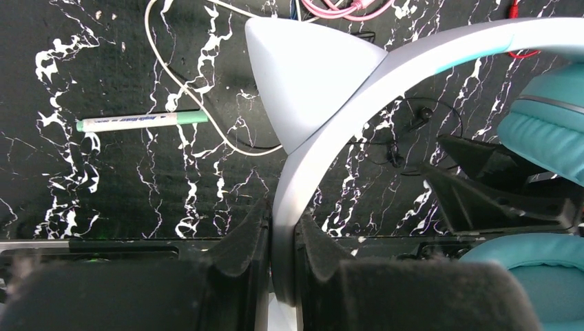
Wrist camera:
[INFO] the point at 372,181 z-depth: 0.421 meters
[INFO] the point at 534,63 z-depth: 0.381 meters
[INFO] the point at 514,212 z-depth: 0.247 meters
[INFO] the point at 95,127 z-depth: 0.285 meters
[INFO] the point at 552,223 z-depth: 0.229 meters
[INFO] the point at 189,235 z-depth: 0.395 meters
